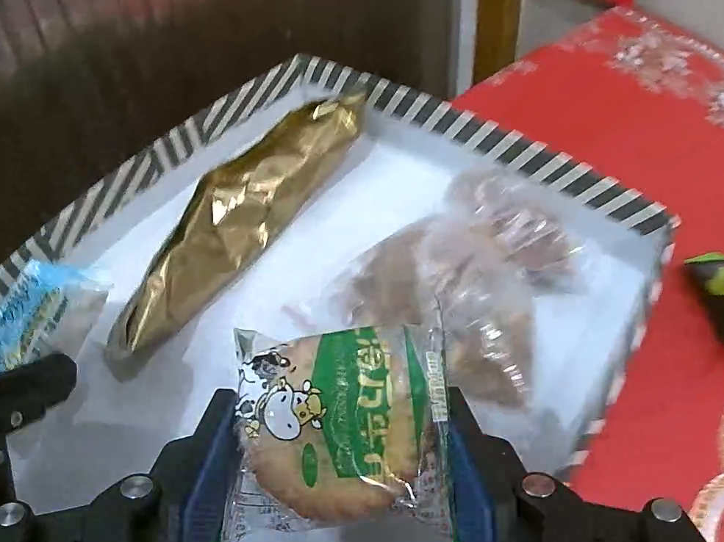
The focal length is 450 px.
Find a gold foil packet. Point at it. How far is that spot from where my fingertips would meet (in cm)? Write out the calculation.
Where the fingertips would meet: pixel (337, 406), depth ≈ 12.9 cm
Gold foil packet: pixel (242, 210), depth ≈ 19.4 cm
Ahead = object depth - fingertip depth = 19.4 - 12.9 = 6.5 cm
Right of the fingertips ≈ -4.1 cm
Down from the fingertips ≈ -6.8 cm
Distance = √(ahead² + right² + down²) = √(6.5² + (-4.1)² + (-6.8)²) = 10.3 cm
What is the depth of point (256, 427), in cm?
10.5
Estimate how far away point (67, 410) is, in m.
0.163
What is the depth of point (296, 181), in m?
0.212
